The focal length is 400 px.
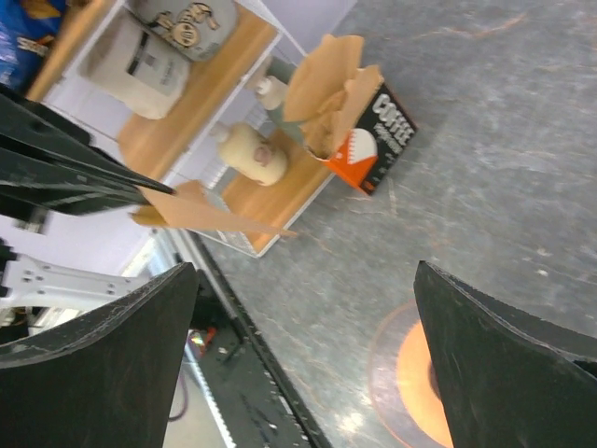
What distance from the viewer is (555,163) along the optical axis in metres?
0.491

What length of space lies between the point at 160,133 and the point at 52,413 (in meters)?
0.556

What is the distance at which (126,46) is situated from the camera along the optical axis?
50.0 centimetres

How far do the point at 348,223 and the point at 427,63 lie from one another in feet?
0.974

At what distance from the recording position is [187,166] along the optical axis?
35.63 inches

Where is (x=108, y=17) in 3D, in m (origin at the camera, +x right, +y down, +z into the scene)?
(-0.194, -0.212, 0.415)

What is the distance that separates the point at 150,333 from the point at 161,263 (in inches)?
32.89

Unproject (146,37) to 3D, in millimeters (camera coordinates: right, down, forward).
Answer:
(-195, -241, 522)

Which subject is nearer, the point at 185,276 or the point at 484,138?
the point at 185,276

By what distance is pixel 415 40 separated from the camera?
2.258 feet

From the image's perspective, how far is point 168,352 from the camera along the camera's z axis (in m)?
0.119

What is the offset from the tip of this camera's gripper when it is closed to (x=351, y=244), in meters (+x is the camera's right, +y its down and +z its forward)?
(0.081, 0.013, 0.481)

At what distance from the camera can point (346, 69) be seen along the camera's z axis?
544mm

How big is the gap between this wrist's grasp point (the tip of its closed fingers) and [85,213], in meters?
0.193

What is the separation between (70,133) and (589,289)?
0.516 m

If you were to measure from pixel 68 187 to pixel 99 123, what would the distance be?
0.601 meters

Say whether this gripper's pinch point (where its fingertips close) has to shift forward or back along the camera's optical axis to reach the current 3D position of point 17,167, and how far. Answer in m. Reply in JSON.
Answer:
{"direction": "forward", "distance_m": 0.072}

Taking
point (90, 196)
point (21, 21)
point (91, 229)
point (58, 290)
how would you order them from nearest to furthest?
point (90, 196) → point (21, 21) → point (58, 290) → point (91, 229)

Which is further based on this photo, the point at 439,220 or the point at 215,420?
the point at 215,420

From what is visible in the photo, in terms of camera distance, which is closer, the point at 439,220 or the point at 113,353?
the point at 113,353

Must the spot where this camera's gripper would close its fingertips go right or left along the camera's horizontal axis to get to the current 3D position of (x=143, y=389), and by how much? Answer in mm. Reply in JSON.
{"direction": "left", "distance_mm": 41}

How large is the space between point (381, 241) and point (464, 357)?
19.90 inches

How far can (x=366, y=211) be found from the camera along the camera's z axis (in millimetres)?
633

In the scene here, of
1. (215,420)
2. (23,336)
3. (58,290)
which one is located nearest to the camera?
(58,290)

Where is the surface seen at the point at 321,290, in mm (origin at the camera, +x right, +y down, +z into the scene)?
(37, 105, 635)

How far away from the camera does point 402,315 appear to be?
21.42 inches

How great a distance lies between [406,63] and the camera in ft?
2.246
